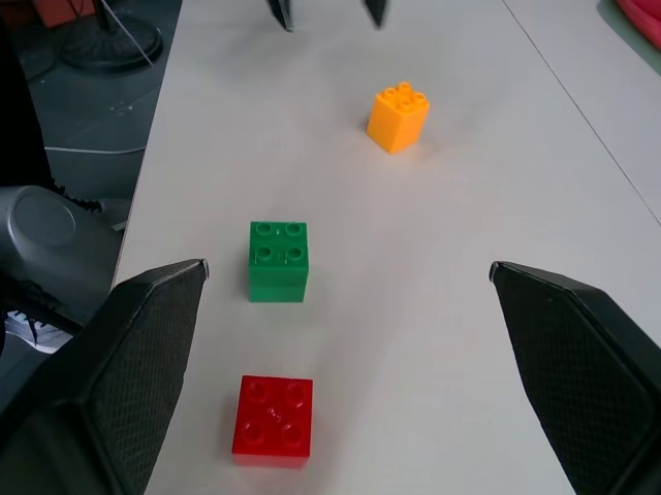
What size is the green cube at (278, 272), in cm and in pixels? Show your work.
Actual size ≈ 4.5 cm
Endpoints: (278, 223), (278, 301)
Size in the image = 301 - 223 = 78 px
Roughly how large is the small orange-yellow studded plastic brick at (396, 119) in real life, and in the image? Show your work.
Actual size ≈ 5.0 cm
Endpoints: (386, 150), (409, 84)
Size in the image = sqrt((409 - 386)^2 + (150 - 84)^2) = 70 px
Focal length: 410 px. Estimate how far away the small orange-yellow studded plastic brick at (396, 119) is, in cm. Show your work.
Distance = focal length * actual size / size in the image = 410 * 5.0 / 70 = 29.3 cm
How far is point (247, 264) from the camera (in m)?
0.24
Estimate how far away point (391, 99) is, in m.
0.29
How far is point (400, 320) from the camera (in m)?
0.23
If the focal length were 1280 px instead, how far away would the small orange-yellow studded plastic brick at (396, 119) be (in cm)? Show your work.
Distance = focal length * actual size / size in the image = 1280 * 5.0 / 70 = 91.4 cm
